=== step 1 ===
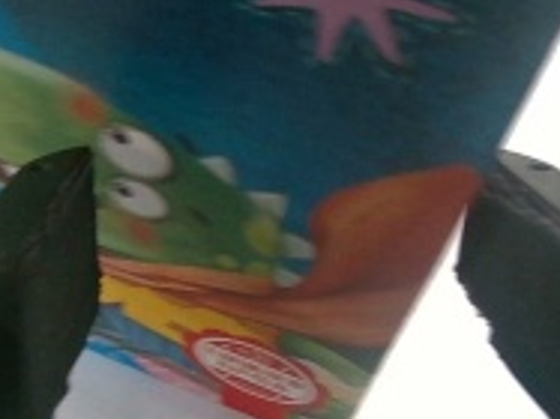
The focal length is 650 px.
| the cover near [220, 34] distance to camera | 7.2 centimetres |
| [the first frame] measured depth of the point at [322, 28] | 6.7 centimetres |
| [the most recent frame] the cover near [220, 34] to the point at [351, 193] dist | 2.8 centimetres |
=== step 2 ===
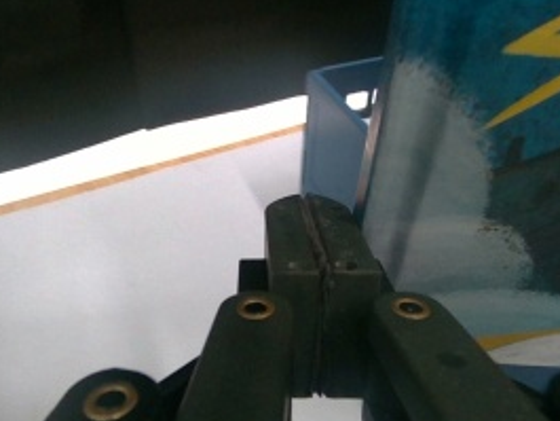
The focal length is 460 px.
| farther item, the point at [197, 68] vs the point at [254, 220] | the point at [197, 68] |
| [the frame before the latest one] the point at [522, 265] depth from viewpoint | 8.4 centimetres |
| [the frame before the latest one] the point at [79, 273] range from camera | 8.6 centimetres |
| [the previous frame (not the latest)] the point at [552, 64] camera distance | 28.7 centimetres |
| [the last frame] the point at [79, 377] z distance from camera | 20.5 centimetres |
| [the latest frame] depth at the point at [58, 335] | 22.0 centimetres |
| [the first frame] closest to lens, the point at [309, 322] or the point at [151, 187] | the point at [151, 187] |
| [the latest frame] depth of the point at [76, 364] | 20.9 centimetres |
